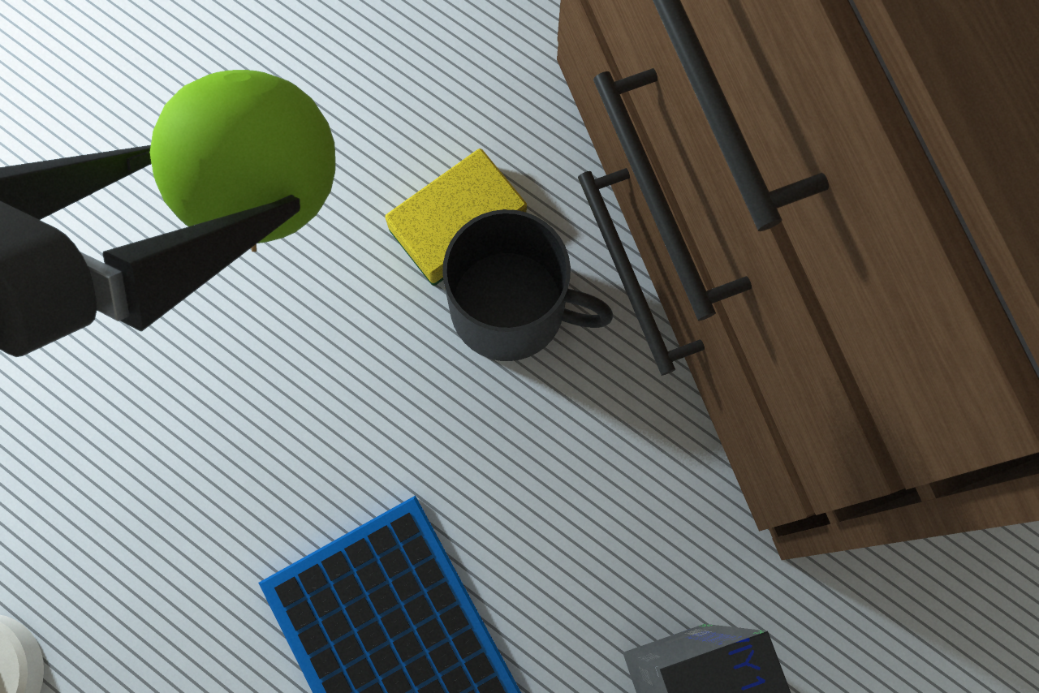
Checking the mug seen at (512, 286) against pixel (756, 59), the farther from the camera turns out to be the mug seen at (512, 286).
The sponge seen at (450, 210) appears at a camera distance of 83 centimetres.
How much farther pixel (526, 268) is than pixel (717, 133) from the camera: 39 centimetres.
For pixel (377, 544) versus pixel (922, 206), the deeper object is pixel (377, 544).
Relative to the camera, pixel (963, 643) sits at a depth of 79 centimetres.
The distance between the camera and pixel (480, 276) comes out to 85 centimetres.
